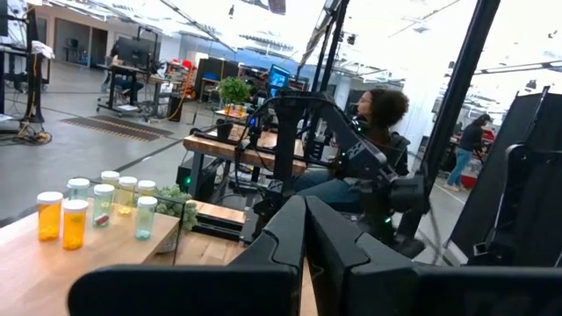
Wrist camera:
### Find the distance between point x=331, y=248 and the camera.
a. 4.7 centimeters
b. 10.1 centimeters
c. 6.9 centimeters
c.

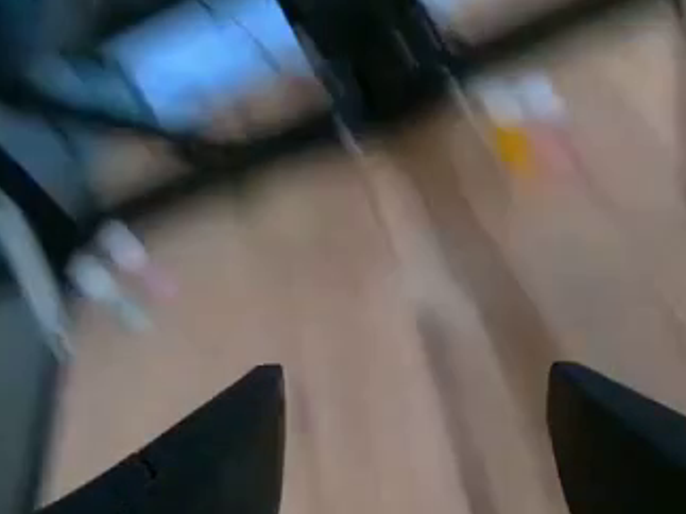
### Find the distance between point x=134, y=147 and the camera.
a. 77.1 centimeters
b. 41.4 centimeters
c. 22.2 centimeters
a.

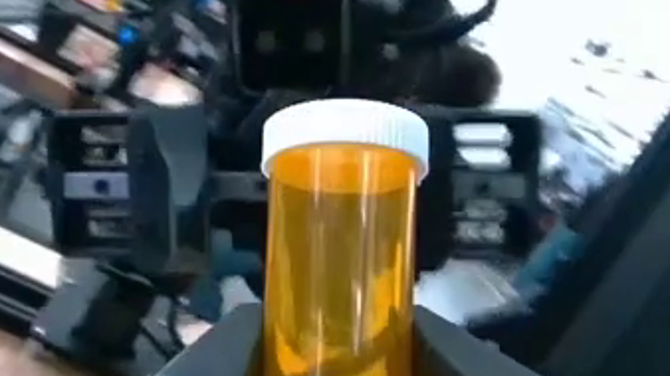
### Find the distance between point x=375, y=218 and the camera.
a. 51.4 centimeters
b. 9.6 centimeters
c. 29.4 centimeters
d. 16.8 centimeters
b.

